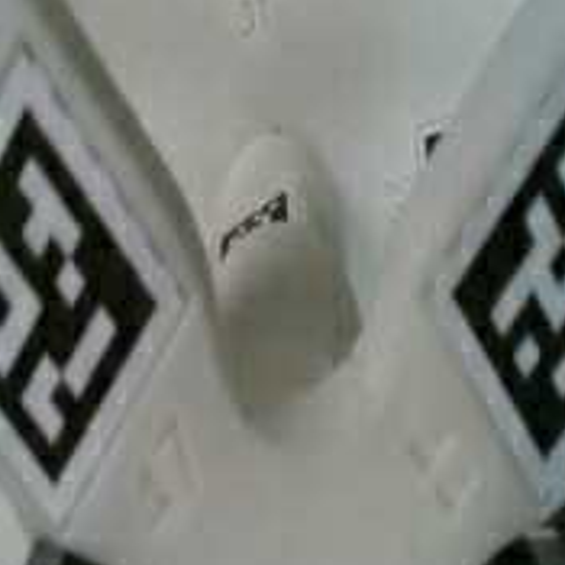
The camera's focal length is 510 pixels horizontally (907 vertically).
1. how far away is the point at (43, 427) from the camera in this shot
64 millimeters.
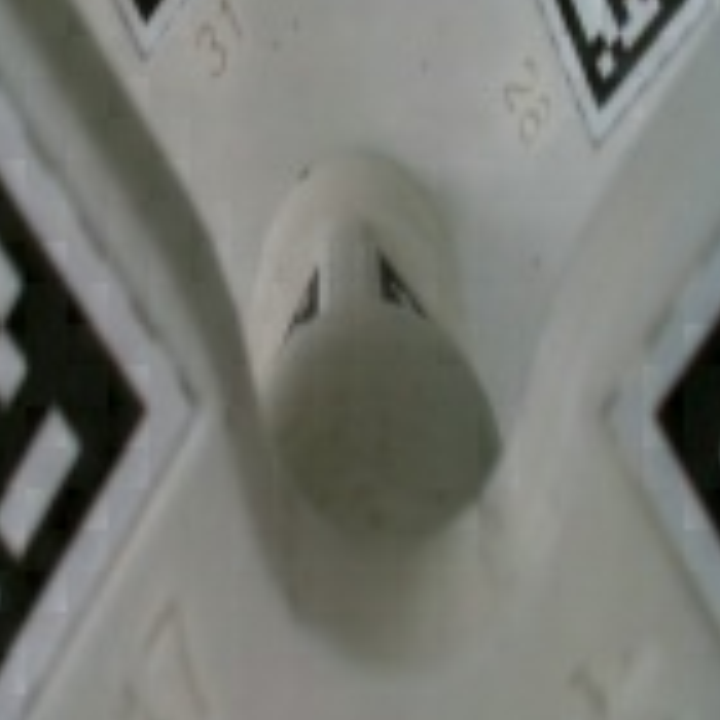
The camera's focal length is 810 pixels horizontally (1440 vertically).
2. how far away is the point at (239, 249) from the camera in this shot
164 millimeters.
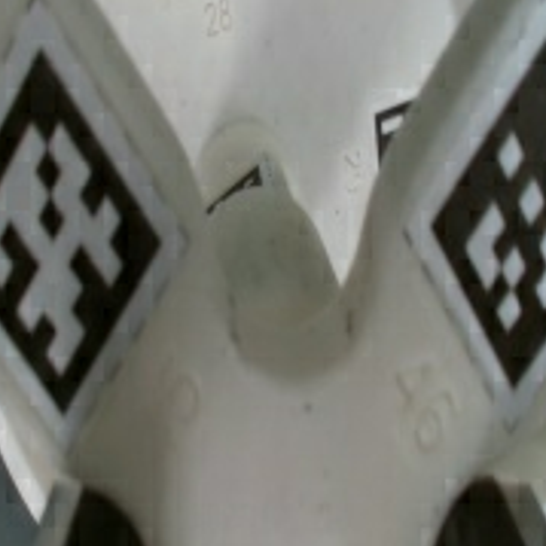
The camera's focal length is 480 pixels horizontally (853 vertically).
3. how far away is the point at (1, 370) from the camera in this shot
64 millimeters.
